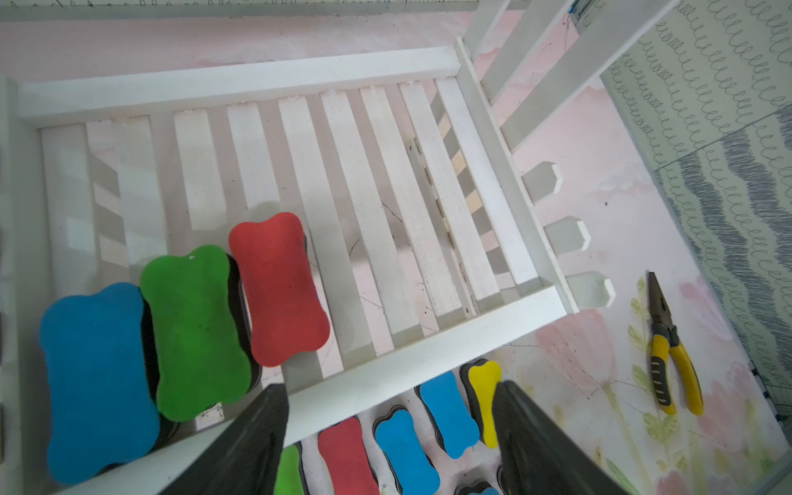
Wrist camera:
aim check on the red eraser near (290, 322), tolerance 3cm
no
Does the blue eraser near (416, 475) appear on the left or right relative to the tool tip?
right
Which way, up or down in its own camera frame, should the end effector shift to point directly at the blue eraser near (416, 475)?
down
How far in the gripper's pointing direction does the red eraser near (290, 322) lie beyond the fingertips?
4.4cm
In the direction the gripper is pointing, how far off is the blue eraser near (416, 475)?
7.1cm
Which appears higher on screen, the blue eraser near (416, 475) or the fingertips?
the fingertips
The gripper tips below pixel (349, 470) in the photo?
no
